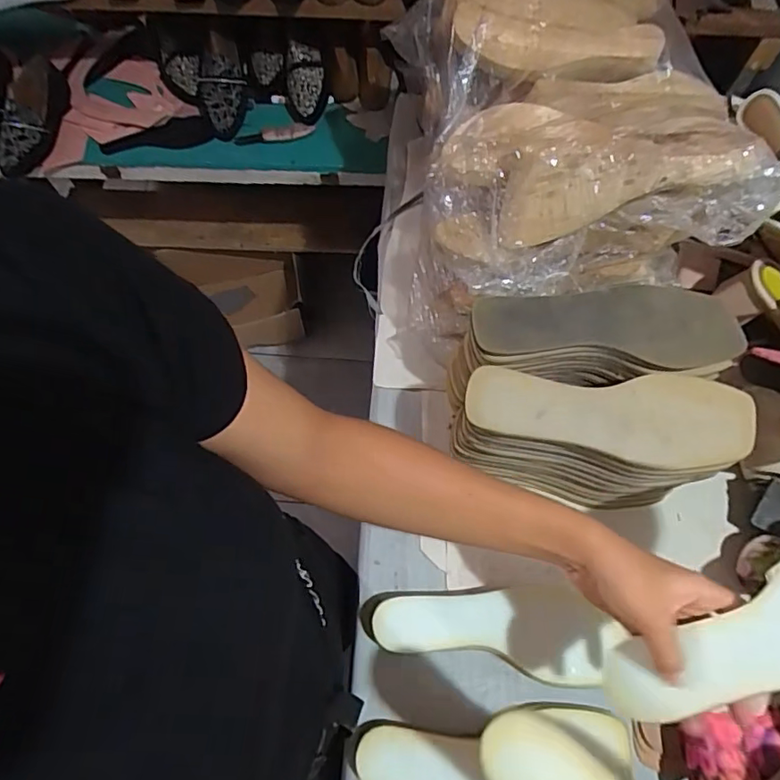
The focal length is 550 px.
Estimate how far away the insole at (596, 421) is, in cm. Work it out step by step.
Endpoints: (464, 411), (756, 424)
Physical size ≈ 24.8 cm
Apparent size = √((756 - 464)² + (424 - 411)²) = 292 px
Distance = focal length · physical size / apparent size = 550 · 24.8 / 292 = 46.7 cm
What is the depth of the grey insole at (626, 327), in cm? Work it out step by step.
Endpoints: (471, 312), (743, 332)
Physical size ≈ 24.6 cm
Apparent size = √((743 - 471)² + (332 - 312)²) = 273 px
Distance = focal length · physical size / apparent size = 550 · 24.6 / 273 = 49.6 cm
